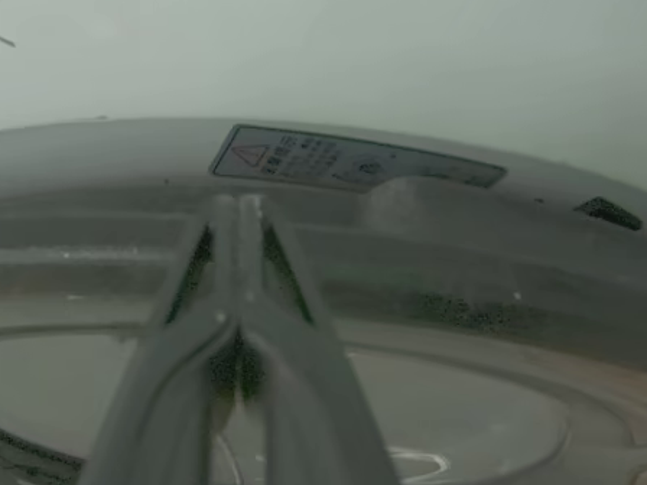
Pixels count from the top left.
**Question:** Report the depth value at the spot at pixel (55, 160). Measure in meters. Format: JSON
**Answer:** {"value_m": 0.194}

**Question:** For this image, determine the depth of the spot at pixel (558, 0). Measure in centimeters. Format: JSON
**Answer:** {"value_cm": 16.0}

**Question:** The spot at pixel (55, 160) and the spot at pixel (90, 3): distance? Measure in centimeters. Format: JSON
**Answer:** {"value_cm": 5.5}

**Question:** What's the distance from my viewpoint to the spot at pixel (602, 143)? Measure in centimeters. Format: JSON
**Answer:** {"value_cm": 19.9}

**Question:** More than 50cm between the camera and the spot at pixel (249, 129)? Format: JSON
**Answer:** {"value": false}

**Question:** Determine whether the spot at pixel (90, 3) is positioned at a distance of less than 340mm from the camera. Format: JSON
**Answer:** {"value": true}

